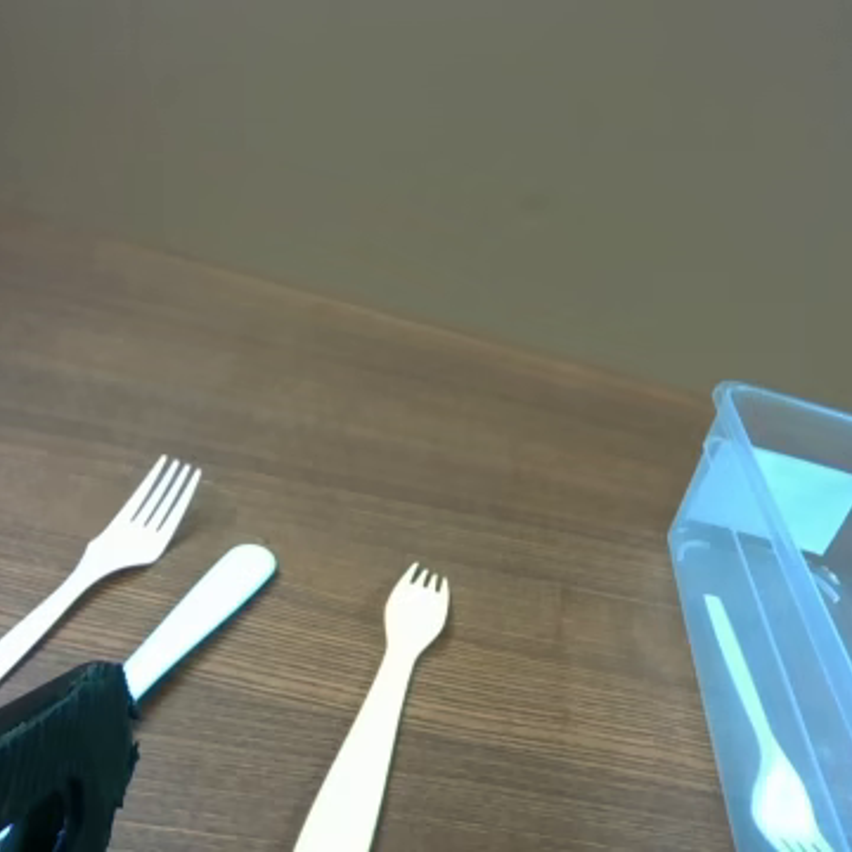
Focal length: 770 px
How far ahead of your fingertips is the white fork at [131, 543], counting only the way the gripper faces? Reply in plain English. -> Around 20.3 cm to go.
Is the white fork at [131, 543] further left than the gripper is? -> yes
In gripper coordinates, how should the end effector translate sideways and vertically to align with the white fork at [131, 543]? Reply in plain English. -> Move 15.9 cm left and 11.7 cm down.
